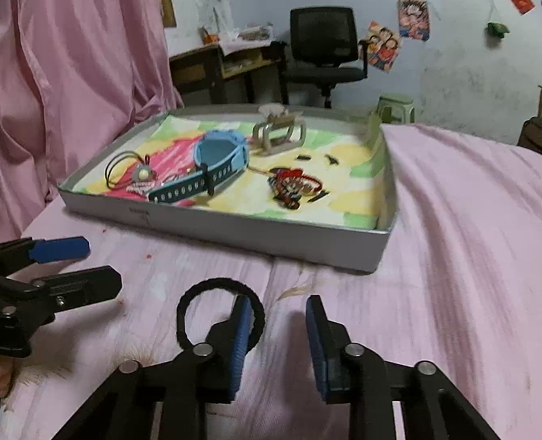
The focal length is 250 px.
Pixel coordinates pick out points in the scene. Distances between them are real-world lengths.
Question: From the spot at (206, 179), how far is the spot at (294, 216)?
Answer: approx. 75 mm

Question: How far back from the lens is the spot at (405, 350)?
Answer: approx. 104 mm

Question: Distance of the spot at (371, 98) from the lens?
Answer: approx. 1664 mm

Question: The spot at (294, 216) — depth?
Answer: approx. 188 mm

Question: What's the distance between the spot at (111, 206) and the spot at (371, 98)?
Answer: approx. 1988 mm

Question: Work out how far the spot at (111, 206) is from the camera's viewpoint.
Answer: approx. 185 mm

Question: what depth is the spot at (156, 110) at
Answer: approx. 809 mm

